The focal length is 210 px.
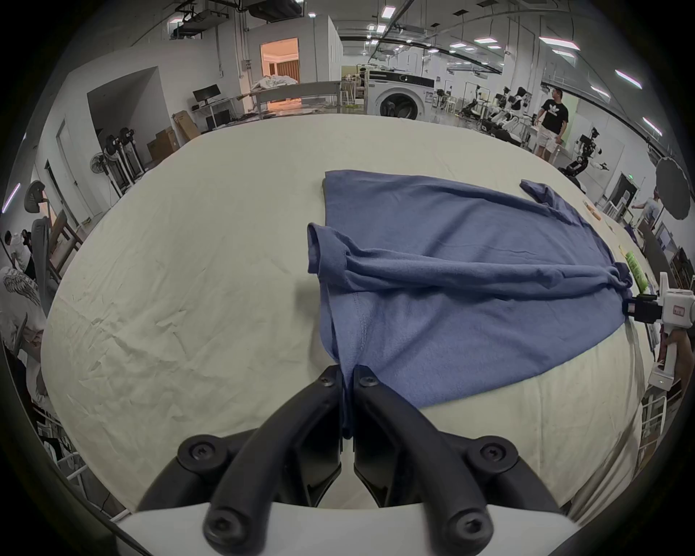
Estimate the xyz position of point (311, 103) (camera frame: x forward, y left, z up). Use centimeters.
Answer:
(450.9, 107.1, 511.0)

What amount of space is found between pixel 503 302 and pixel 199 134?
599.8cm

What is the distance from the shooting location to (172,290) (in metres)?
0.172

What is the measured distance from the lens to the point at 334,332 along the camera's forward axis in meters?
0.149

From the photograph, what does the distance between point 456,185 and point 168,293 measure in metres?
0.419

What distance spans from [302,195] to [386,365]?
238 millimetres

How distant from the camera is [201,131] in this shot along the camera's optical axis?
135.42 inches

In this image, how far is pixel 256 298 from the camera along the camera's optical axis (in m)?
0.173

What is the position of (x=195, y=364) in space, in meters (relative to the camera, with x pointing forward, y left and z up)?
(0.133, 0.130, -0.073)

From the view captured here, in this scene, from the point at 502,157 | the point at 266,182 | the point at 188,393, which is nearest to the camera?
the point at 188,393

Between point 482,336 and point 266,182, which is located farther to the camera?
point 266,182

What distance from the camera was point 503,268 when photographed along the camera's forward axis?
0.177 m

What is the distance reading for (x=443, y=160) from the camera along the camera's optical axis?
375 millimetres

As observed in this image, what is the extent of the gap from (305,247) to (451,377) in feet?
0.604

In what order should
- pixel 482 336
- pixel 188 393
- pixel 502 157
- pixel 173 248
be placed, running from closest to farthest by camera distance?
pixel 188 393
pixel 482 336
pixel 173 248
pixel 502 157

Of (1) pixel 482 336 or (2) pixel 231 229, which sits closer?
(1) pixel 482 336

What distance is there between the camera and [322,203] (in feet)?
0.839

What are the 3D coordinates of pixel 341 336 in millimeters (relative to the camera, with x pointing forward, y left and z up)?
(145, 5, -42)

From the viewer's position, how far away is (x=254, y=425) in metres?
0.112

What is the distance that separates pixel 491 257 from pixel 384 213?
0.143 metres

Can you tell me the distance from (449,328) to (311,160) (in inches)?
14.25

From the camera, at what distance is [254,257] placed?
0.201 m
